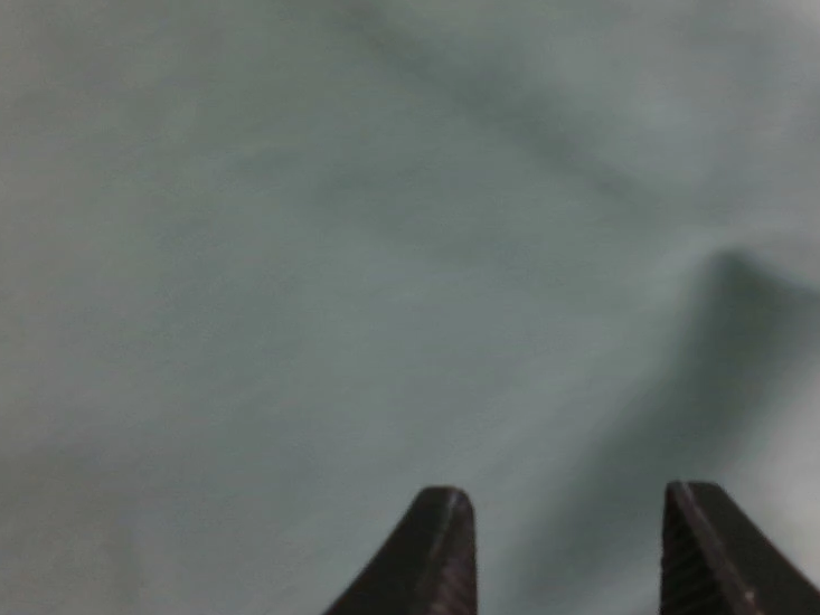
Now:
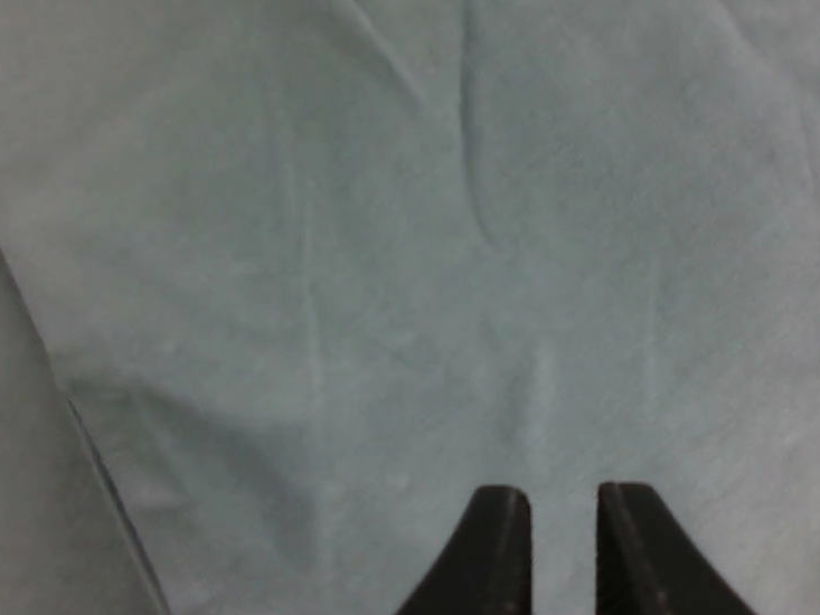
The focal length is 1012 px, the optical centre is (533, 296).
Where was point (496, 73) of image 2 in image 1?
[13, 267]
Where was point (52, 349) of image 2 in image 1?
out of view
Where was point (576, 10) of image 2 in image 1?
[78, 188]
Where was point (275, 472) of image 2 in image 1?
out of view
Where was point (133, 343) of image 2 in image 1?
out of view
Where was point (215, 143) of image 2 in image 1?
out of view
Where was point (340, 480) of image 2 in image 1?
out of view
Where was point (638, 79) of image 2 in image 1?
[154, 237]
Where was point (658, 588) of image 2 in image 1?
on the gripper
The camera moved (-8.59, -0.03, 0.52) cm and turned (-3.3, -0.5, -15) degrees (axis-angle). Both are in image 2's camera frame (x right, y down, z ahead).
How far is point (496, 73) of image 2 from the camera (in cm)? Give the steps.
In image 1: (13, 267)
Lens distortion: small
With the camera's turn undone = (13, 267) rotated by (3.3, 0.5, 15) degrees = (53, 76)
Parallax in x = 53 − 496 = -443 px
Pixels from centre = 53 − 533 = -480 px
Depth = (focal length × move right − pixels from centre × move ahead) ÷ parallax = (1012 × (-8.59) − (-480) × 0.52) ÷ (-443) = (-8693.08 − (-249.6)) ÷ (-443) = -8443.48 ÷ (-443) = 19.1 cm
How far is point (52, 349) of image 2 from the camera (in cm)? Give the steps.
In image 1: out of view, so can't triangulate
Depth by eye ≈ 18.7 cm
